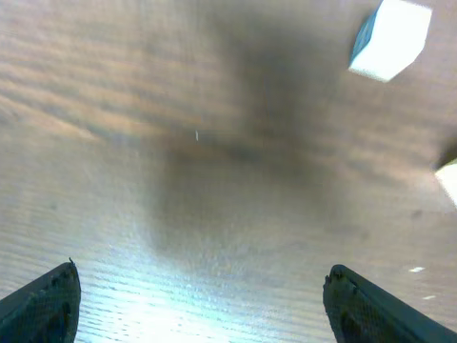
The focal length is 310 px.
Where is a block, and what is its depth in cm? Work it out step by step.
Location: (389, 41)
Opposite edges: (361, 30), (421, 50)
Span in the image = √((421 - 361)² + (50 - 30)²) = 63 px
Real span ≈ 4.0 cm
Distance from the camera = focal length × real span / span in the image = 310 × 4.0 / 63 = 19.7 cm
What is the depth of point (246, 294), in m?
0.192
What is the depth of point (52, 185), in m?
0.202
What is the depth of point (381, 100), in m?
0.216
